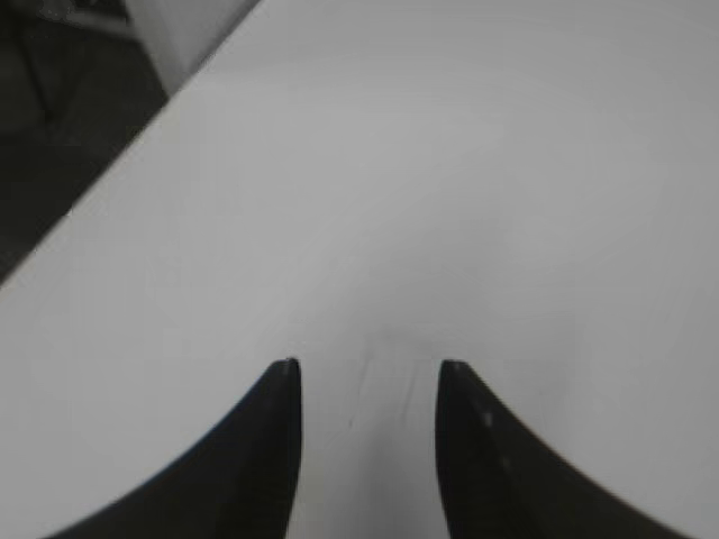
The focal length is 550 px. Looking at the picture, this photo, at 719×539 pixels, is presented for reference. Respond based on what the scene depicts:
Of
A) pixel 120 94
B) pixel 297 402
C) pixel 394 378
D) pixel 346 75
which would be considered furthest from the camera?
pixel 120 94

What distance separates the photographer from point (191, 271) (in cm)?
25.5

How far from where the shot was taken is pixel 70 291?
253mm

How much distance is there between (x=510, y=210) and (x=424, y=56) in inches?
4.70

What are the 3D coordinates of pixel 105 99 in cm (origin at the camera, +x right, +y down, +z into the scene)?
(-65.8, -39.1, 141.5)

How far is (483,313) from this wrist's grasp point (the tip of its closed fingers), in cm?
12.5

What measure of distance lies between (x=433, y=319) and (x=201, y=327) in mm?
100

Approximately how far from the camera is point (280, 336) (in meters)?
0.23

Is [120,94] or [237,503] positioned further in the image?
[120,94]

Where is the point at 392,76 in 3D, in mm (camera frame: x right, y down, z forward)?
(17, -101, 317)

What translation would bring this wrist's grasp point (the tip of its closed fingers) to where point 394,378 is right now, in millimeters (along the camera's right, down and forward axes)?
(11, 19, 102)

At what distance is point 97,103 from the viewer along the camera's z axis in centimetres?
140.8

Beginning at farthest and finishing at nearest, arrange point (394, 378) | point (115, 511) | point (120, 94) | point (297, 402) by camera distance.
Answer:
point (120, 94) → point (394, 378) → point (297, 402) → point (115, 511)

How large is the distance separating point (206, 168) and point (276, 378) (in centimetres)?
20.6

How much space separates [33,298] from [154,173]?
3.24 inches

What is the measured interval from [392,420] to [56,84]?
1569 millimetres

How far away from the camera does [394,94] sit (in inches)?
12.15

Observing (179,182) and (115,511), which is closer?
(115,511)

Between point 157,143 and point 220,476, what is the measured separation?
0.853 feet

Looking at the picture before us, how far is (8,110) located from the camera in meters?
1.42

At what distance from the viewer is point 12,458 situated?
0.704ft

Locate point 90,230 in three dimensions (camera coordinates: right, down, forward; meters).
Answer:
(-0.133, -0.011, 0.271)

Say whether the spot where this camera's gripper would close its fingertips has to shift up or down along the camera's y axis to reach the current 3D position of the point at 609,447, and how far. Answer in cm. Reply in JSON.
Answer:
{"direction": "down", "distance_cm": 4.1}

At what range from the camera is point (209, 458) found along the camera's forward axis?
0.08 metres

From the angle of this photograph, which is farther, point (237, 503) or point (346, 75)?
point (346, 75)

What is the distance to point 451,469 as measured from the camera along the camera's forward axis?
103mm

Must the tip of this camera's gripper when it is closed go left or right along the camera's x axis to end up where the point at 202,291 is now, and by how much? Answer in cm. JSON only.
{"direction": "left", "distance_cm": 7.5}
